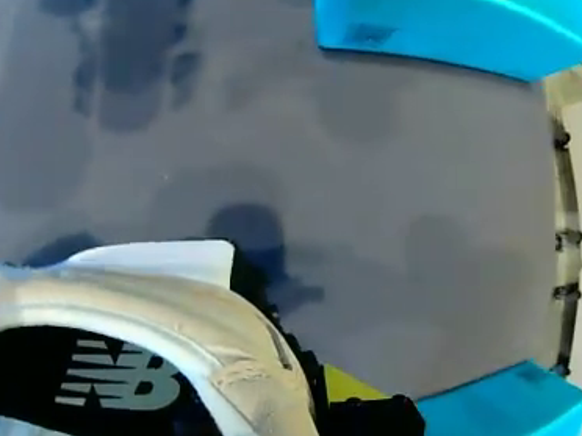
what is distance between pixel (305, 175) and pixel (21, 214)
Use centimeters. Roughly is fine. 31cm
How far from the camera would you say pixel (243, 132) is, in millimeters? 297mm
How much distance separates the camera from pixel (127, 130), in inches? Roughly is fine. 11in
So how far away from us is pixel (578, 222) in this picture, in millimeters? 1302mm
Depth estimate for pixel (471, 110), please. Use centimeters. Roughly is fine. 33cm
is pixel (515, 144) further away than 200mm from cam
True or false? true
